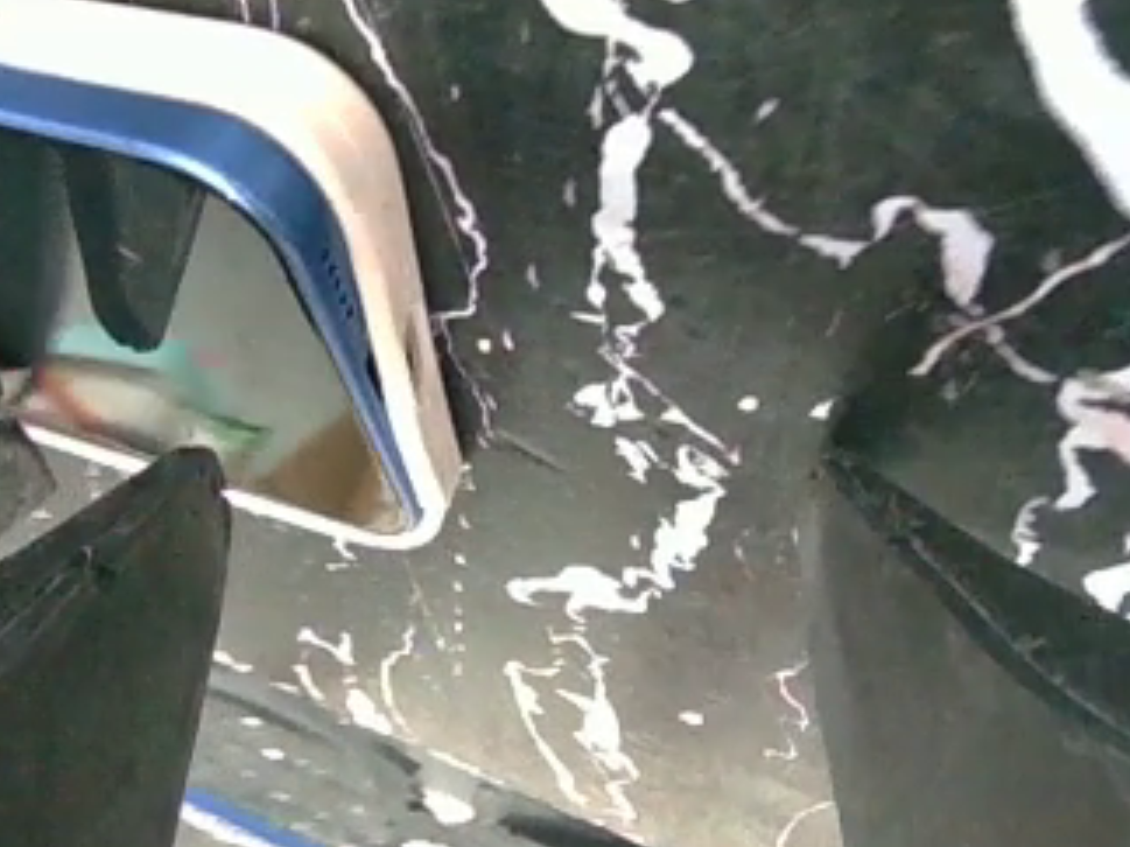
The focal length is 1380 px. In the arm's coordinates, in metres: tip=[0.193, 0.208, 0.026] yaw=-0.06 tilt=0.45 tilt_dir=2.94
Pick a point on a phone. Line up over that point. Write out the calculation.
Phone: pixel (127, 197)
Going straight down, the gripper lands at: (566, 385)
Offset right in the picture ~ -0.043 m
Offset up in the picture ~ 0.026 m
Picture right, in the arm's axes = (cos(yaw), sin(yaw)) = (cos(-0.06), sin(-0.06)) = (0.998, -0.060)
Picture up, in the arm's axes = (-sin(yaw), cos(yaw)) = (0.060, 0.998)
Move = offset right * picture right + offset up * picture up = -0.043 * (0.998, -0.060) + 0.026 * (0.060, 0.998) = (-0.041, 0.029) m
New position = tip + move = (0.193, 0.208) + (-0.041, 0.029) = (0.152, 0.237) m
Distance to move = sqrt((-0.041)**2 + 0.029**2) = 0.050 m
Lined up already (within 0.02 m)? 0.050 >= 0.02, so no
